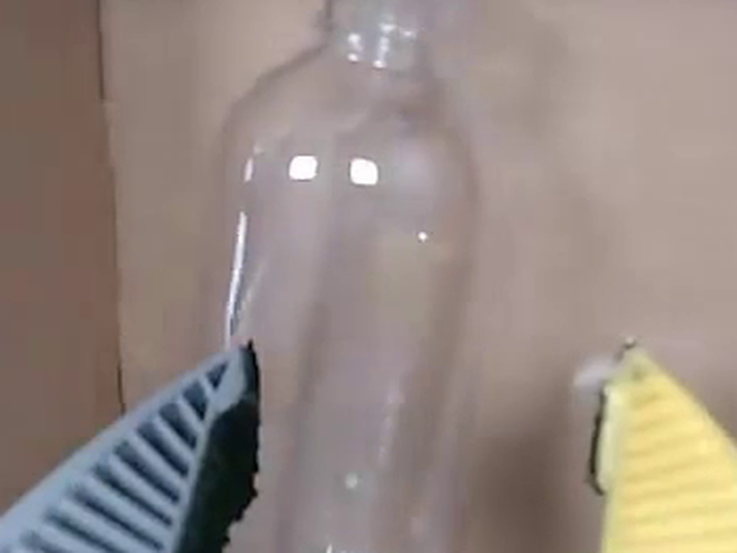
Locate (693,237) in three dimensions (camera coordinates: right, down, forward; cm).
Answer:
(5.2, -0.6, 15.5)

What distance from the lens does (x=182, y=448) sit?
109 mm

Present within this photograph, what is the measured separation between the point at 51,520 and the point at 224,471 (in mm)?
23

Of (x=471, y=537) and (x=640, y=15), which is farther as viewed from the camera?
(x=471, y=537)

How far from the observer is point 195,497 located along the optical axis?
0.340 ft

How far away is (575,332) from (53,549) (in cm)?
10.0

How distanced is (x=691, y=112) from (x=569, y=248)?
0.029 metres

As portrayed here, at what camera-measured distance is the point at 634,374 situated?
0.124 meters

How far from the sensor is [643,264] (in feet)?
0.522

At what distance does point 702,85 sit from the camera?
0.148 m

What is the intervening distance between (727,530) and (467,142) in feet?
0.266

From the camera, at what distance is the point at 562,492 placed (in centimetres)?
17.7

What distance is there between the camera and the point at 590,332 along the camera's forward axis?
166 mm

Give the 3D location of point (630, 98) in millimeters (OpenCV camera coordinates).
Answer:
(42, -28, 152)

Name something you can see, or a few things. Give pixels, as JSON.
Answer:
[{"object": "clear bottle", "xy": [343, 300]}]

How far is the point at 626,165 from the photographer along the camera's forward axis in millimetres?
155
